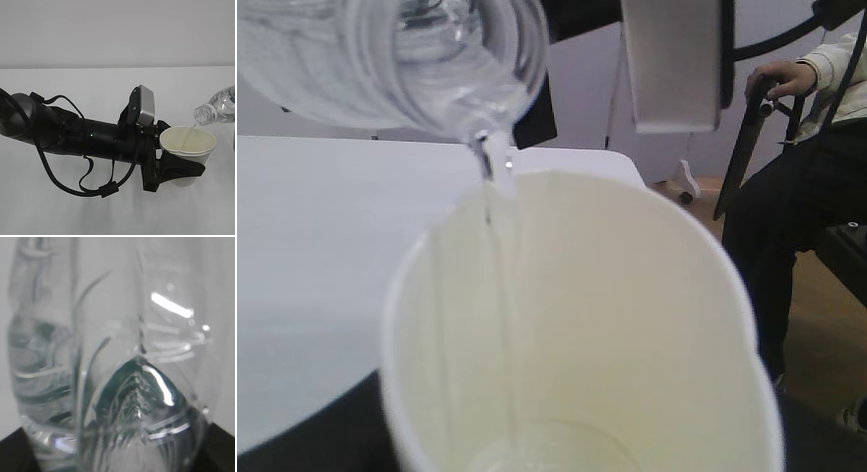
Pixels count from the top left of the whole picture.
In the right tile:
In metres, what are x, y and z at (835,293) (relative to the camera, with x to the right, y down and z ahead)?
(0.789, 0.205, 1.358)

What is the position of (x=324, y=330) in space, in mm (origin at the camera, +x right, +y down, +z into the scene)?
(-122, 60, 262)

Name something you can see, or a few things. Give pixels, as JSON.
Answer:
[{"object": "stream", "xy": [495, 195]}]

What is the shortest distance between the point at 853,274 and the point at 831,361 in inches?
40.00

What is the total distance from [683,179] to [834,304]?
59.5 cm

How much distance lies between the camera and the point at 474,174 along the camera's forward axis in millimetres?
438

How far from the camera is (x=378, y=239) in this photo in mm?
339

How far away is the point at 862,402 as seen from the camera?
993mm

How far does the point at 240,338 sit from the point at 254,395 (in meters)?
0.042

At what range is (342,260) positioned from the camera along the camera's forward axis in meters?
0.316

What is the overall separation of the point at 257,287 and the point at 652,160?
148.4cm

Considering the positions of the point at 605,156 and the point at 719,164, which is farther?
the point at 719,164

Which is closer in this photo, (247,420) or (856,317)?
(247,420)

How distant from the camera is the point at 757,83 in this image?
88.1 cm

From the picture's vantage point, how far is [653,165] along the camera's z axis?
5.480 feet

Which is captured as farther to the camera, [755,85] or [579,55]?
[579,55]

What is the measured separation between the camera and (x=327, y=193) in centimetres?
38.8

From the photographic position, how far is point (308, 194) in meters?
0.384
